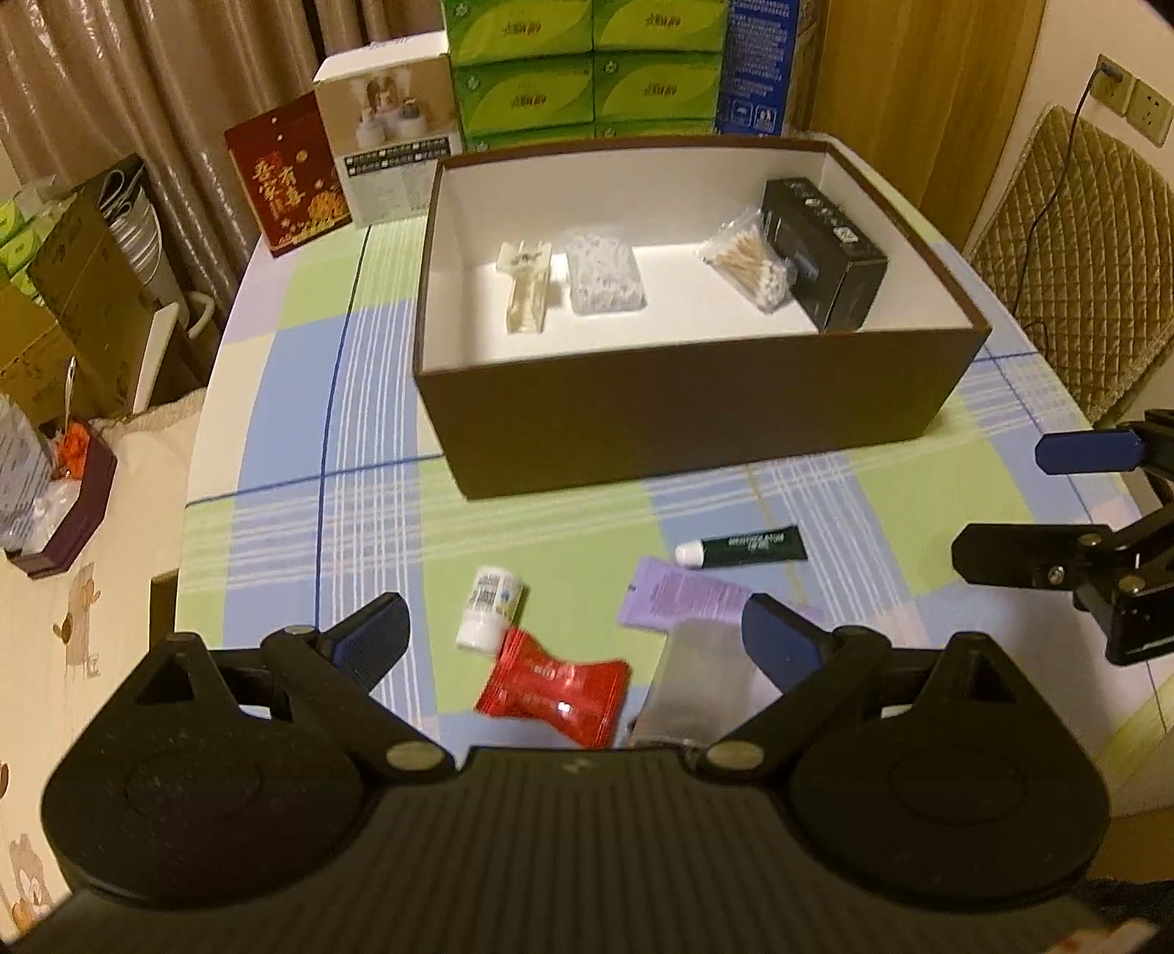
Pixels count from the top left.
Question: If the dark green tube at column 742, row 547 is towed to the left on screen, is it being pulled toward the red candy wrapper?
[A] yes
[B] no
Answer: [A] yes

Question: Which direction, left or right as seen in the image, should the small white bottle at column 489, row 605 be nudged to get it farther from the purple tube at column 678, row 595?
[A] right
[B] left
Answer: [B] left

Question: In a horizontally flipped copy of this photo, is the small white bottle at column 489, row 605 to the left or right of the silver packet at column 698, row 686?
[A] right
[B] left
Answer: [A] right

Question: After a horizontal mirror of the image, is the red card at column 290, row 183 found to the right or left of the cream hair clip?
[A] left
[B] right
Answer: [B] right

